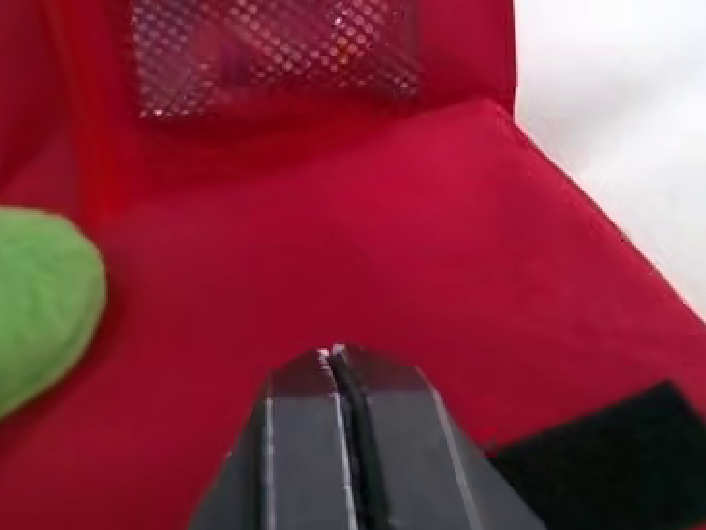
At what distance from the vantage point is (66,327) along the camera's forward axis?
5.41 inches

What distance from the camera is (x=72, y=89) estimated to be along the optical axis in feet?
0.74

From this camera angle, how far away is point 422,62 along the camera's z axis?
0.806ft

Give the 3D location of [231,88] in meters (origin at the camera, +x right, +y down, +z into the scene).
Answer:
(-0.039, -0.055, 0.238)

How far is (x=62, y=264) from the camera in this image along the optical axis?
14.2 cm

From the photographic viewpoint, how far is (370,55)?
244 millimetres

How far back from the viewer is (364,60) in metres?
0.24

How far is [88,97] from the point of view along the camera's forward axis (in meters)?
0.23

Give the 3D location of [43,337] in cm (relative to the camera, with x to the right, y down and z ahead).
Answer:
(-5.8, 1.3, 13.4)

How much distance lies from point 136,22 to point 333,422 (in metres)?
0.19

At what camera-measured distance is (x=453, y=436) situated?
7.0cm

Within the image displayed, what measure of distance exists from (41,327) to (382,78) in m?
0.15

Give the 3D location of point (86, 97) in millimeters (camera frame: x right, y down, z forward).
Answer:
(-82, -51, 226)

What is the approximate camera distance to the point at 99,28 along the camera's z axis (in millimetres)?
224
